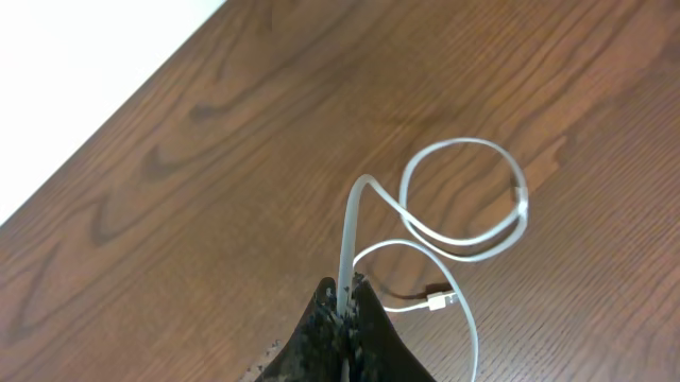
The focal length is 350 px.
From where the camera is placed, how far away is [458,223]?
30.5 cm

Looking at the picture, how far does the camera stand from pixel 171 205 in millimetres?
355

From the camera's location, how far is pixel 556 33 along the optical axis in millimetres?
307

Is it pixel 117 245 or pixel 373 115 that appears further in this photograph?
pixel 117 245

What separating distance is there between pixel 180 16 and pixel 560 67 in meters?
0.370

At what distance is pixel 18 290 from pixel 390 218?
0.413 metres

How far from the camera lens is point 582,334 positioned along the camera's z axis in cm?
28.0

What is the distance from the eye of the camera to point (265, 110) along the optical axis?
34.8 cm

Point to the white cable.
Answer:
[466, 239]

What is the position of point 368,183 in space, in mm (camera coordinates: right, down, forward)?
(29, -6, 319)

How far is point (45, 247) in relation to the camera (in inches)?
14.82

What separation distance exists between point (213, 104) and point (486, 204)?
28.5 cm

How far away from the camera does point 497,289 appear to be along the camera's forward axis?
0.295m

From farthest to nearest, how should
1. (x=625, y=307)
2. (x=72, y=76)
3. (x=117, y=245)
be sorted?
(x=117, y=245), (x=72, y=76), (x=625, y=307)

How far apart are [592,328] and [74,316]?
494 mm

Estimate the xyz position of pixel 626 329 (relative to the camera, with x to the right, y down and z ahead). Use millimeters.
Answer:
(233, 113, 275)

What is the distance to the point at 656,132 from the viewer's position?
286 mm

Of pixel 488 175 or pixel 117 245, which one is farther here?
pixel 117 245
